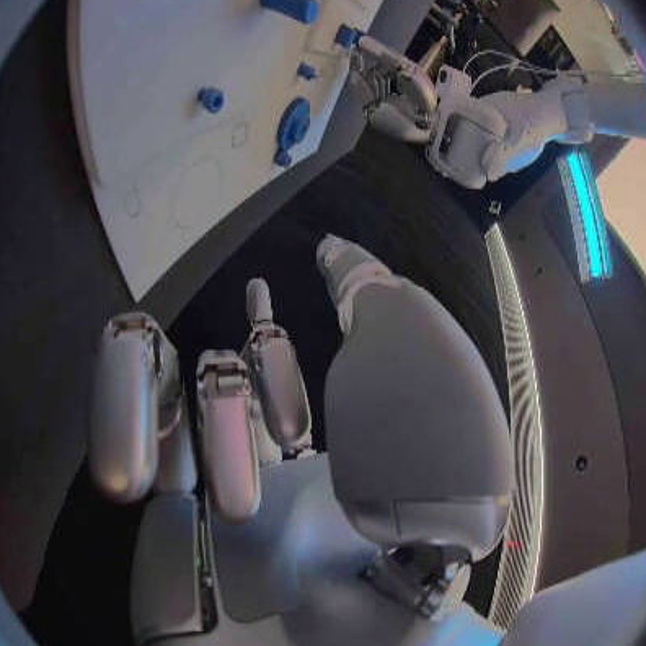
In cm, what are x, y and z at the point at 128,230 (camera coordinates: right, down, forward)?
(-13.8, -5.3, 11.3)

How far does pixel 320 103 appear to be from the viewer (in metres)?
0.278

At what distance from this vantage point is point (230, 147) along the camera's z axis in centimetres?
17.3

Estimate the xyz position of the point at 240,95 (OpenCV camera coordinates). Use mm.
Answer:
(-68, -154, 138)

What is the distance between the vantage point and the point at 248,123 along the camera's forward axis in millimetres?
173

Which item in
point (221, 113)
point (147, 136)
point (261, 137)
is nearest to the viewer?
point (147, 136)

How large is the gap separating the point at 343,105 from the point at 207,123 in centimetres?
35.6

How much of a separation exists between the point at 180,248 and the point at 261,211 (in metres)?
0.188

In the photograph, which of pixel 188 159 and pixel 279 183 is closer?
pixel 188 159

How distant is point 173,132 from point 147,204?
1.78 inches

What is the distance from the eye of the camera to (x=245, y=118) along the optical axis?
0.164 metres

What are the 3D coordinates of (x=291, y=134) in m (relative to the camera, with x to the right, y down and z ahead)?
(-0.040, -0.198, 0.245)

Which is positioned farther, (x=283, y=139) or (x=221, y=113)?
(x=283, y=139)

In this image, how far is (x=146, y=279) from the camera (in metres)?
0.159

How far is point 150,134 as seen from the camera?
8.9 centimetres

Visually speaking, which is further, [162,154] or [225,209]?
[225,209]

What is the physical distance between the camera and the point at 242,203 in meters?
0.269

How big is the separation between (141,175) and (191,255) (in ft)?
0.430

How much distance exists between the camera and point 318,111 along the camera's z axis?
0.294 metres

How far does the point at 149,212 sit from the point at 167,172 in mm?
28

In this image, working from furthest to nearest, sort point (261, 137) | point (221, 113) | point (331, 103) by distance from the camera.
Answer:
1. point (331, 103)
2. point (261, 137)
3. point (221, 113)

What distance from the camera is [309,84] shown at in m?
0.214

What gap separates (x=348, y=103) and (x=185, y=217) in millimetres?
408
